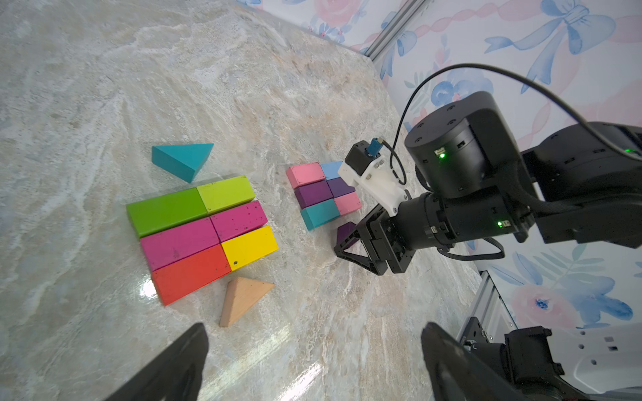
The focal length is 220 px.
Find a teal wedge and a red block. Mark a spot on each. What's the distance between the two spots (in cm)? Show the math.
Teal wedge: at (182, 160), depth ≈ 22.5 cm
Red block: at (189, 274), depth ≈ 20.6 cm
Difference in the image plane ≈ 10.3 cm
Depth difference = 22.5 − 20.6 = 1.9 cm
Straight-line distance = √(difference in the image plane² + depth difference²) = √(10.3² + 1.9²) = 10.5 cm
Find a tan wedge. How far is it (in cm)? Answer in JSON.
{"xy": [242, 298], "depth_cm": 21.2}
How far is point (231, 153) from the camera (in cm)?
29.5
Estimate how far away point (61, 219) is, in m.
0.180
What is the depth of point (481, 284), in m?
0.597
